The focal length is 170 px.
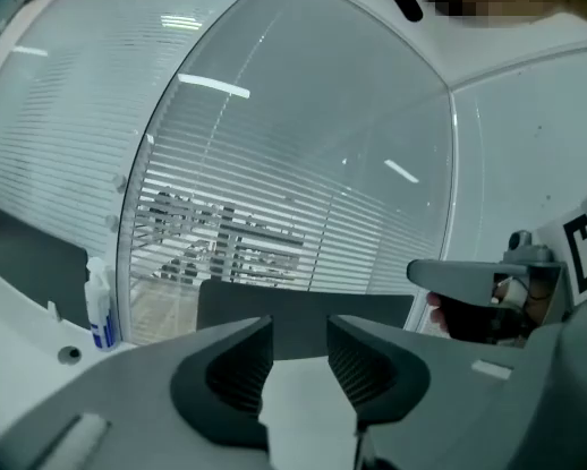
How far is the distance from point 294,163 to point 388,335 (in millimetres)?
447

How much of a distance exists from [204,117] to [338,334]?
0.50m

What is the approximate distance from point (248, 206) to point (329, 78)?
19.27 inches

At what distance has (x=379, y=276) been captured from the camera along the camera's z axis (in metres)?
0.58

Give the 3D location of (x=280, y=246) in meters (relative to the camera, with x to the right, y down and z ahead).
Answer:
(-0.035, 0.031, 0.460)

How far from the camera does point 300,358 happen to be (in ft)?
1.57

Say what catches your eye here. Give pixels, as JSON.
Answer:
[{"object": "pale strip", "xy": [73, 450]}]

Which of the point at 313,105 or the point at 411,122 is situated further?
the point at 411,122

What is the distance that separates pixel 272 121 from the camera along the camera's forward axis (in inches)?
15.92

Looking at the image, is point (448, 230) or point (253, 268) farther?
point (448, 230)

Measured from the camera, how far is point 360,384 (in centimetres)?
6.0

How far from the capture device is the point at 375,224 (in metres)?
0.55

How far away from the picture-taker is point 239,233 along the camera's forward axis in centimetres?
42.1

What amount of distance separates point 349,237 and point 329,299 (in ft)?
0.66

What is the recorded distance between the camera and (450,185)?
696 mm

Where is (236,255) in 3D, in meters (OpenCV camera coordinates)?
(-0.146, 0.052, 0.427)

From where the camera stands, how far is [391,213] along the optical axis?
567 mm
